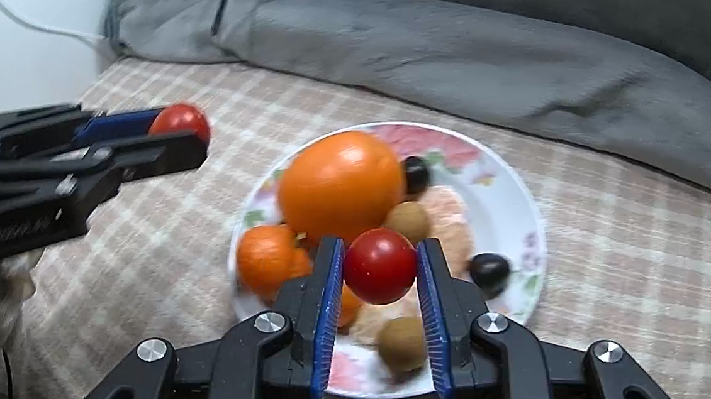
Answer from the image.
If a horizontal line sweeps up the photo from its bottom edge, which would it touch first, the brown kiwi-like fruit located at (401, 348) or the smaller red tomato located at (380, 260)?
a: the smaller red tomato b: the brown kiwi-like fruit
Answer: b
Turning the image 90 degrees counterclockwise, in which half would the floral white plate located at (506, 224) land, top or bottom?
a: bottom b: top
Answer: b
If this photo were mirrored left to right, would the part of the floral white plate located at (506, 224) end up on the right half?
a: yes b: no
Answer: b
